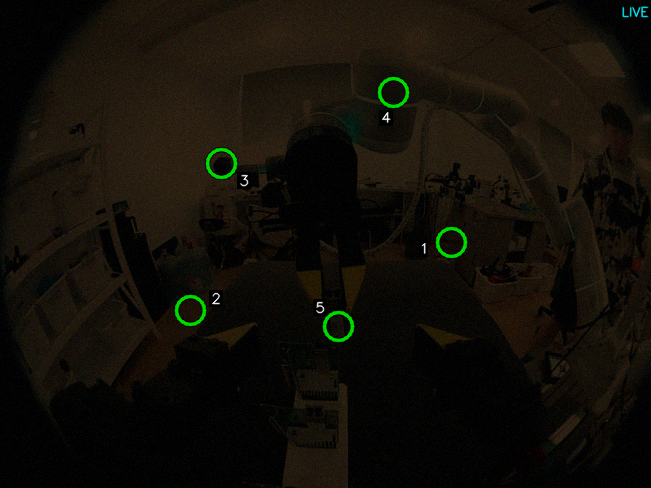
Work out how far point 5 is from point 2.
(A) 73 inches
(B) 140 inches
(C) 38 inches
(A) 73 inches

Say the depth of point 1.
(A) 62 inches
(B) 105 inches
(B) 105 inches

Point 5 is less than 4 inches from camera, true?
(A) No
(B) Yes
(A) No

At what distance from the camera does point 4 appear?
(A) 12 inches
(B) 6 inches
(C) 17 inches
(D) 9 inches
(D) 9 inches

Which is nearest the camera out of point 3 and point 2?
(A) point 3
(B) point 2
(B) point 2

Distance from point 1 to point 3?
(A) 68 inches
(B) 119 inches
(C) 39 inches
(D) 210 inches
(B) 119 inches

